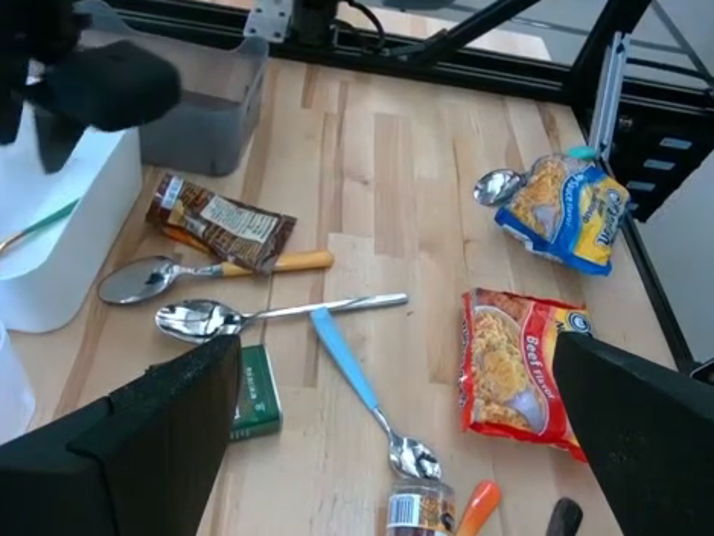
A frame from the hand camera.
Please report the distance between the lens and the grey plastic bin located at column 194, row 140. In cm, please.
45.0 cm
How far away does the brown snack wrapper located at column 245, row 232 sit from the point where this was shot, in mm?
439 mm
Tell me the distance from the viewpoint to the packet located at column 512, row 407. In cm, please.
34.7 cm
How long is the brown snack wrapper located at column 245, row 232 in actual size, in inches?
4.5 in
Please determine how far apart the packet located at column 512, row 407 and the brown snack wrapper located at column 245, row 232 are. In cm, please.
26.2 cm
